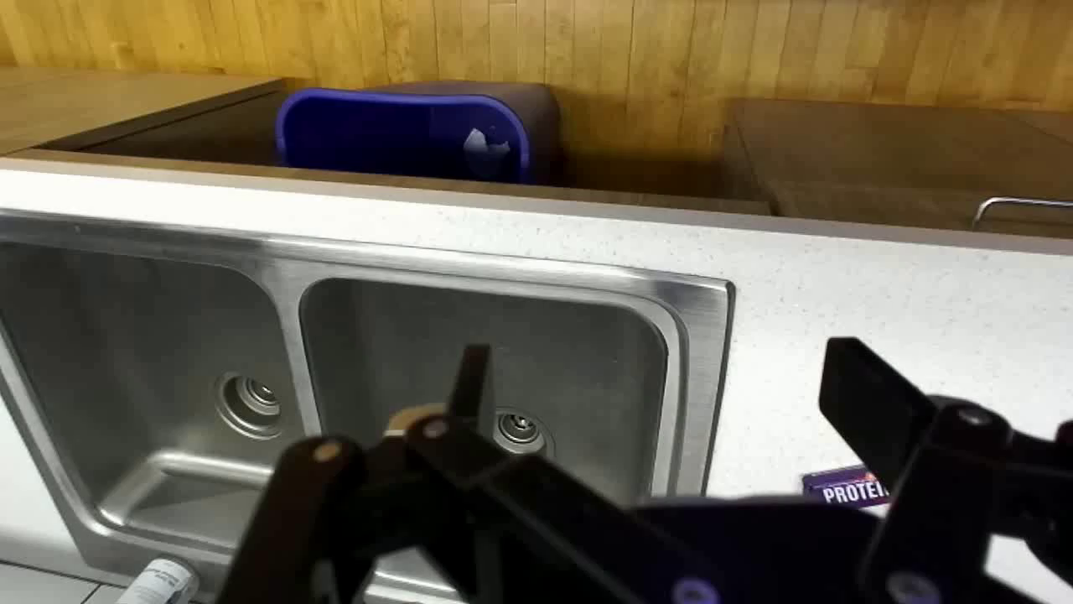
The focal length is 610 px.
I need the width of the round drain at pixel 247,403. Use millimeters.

85

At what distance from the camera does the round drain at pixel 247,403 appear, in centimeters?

88.0

